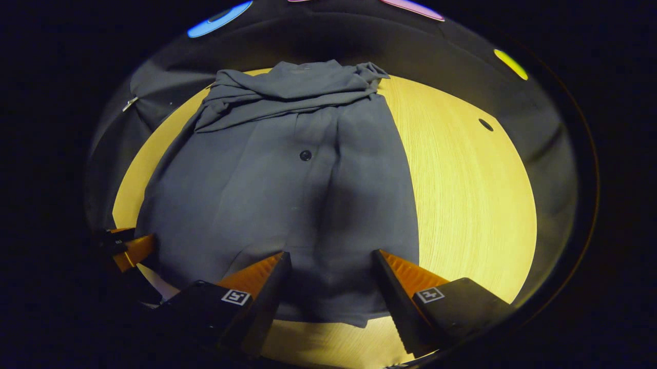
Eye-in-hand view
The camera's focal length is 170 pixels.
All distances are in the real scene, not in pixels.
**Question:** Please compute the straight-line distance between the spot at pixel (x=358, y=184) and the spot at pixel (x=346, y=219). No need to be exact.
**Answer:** approx. 4 cm

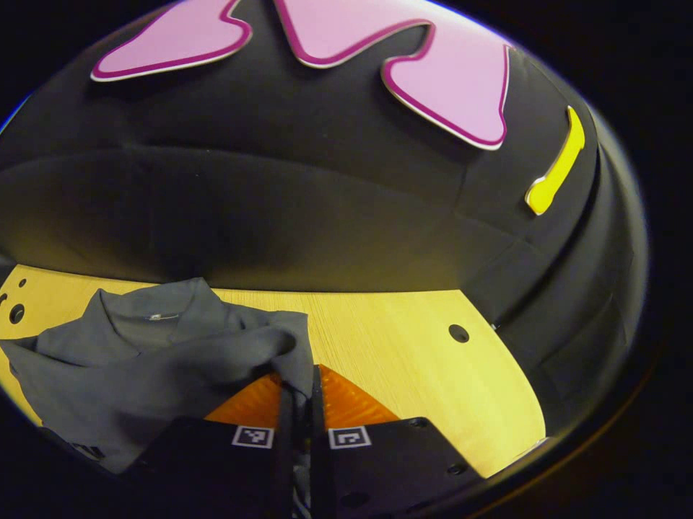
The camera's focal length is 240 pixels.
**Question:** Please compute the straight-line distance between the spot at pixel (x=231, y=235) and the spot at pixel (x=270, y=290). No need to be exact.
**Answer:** approx. 15 cm

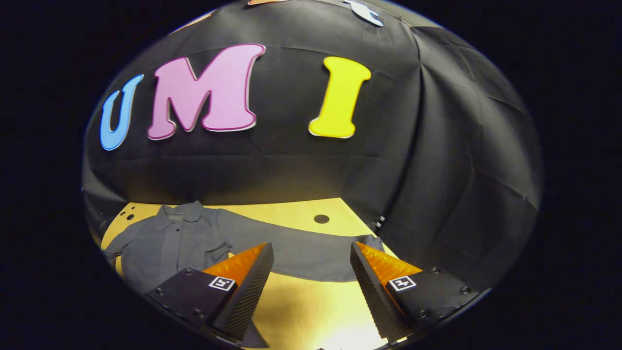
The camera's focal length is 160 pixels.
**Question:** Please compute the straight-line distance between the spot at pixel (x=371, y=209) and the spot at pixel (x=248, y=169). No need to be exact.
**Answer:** approx. 60 cm

